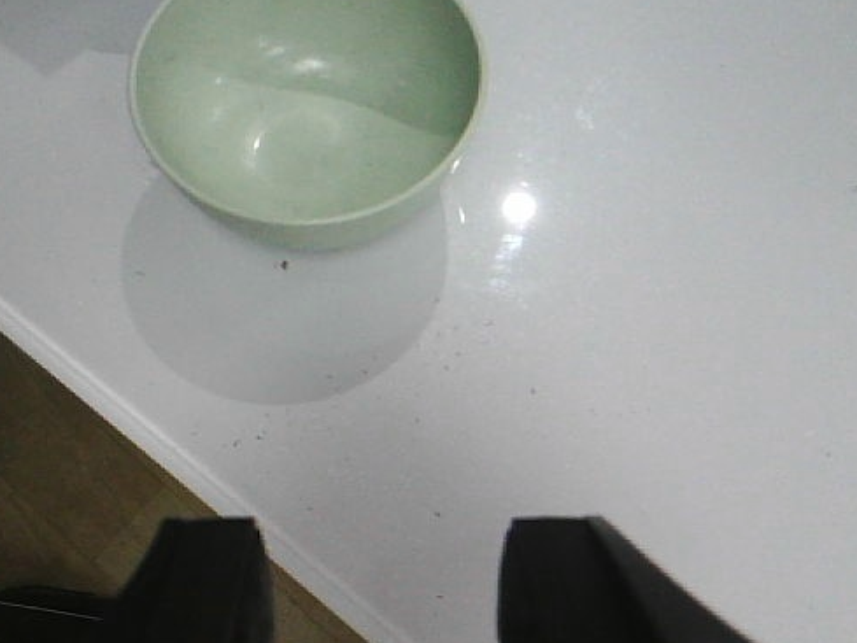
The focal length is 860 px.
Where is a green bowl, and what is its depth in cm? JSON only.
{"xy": [305, 91], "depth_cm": 38.4}
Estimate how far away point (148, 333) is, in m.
0.350
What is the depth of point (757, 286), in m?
0.353
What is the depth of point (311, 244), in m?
0.325
